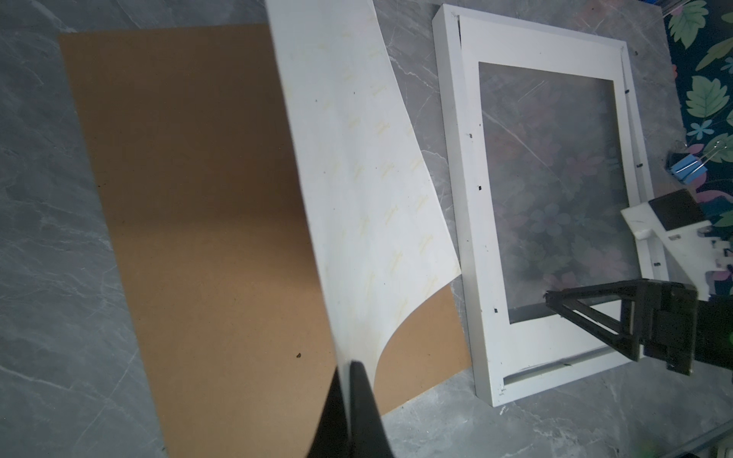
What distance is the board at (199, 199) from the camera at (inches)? 9.4 inches from the camera.
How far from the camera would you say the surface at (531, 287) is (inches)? 13.1 inches or so.
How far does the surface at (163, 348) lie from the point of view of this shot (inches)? It's roughly 8.6 inches from the lens.
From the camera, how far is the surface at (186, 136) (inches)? Approximately 9.4 inches.
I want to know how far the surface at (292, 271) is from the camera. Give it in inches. Its depth is about 10.0 inches.
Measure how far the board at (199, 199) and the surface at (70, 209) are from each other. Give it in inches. Roughly 3.8 inches.
